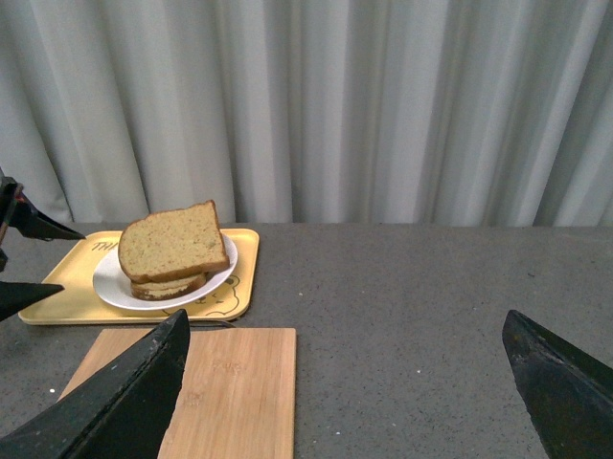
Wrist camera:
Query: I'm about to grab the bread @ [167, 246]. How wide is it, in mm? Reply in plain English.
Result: The bread @ [167, 246] is roughly 136 mm across.
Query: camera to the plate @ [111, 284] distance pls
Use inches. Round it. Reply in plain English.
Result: The range from the camera to the plate @ [111, 284] is 20 in.
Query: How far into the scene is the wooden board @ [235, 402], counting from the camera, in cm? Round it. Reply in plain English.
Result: The estimated depth of the wooden board @ [235, 402] from the camera is 38 cm.
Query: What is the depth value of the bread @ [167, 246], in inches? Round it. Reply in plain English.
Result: The estimated depth of the bread @ [167, 246] from the camera is 20 in.
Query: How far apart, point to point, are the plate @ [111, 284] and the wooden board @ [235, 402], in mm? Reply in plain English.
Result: The real-world distance between the plate @ [111, 284] and the wooden board @ [235, 402] is approximately 262 mm.
